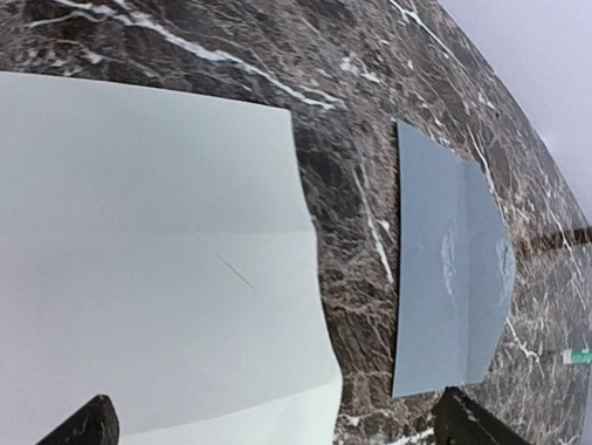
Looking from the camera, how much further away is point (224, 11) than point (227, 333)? 1.4 inches more distance.
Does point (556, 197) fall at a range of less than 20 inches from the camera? no
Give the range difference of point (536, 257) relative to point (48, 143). The gap is 12.9 inches.
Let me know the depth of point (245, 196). Approximately 8.7 inches.
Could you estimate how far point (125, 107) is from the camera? Looks like 7.3 inches.
